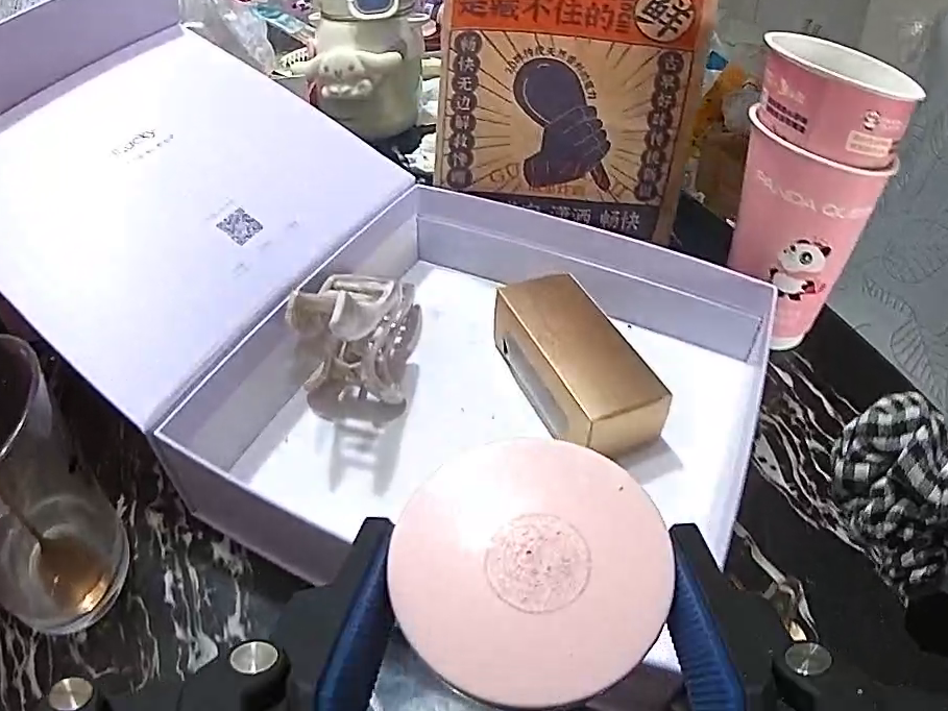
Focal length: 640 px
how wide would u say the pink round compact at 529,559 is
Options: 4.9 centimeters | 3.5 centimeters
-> 4.9 centimeters
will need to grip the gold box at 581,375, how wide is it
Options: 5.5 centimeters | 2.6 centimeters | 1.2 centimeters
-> 5.5 centimeters
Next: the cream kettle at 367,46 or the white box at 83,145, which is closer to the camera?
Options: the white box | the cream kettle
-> the white box
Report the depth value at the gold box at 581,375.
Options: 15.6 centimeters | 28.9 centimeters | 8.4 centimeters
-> 28.9 centimeters
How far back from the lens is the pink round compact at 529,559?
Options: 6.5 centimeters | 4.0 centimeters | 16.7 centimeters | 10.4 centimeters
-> 10.4 centimeters
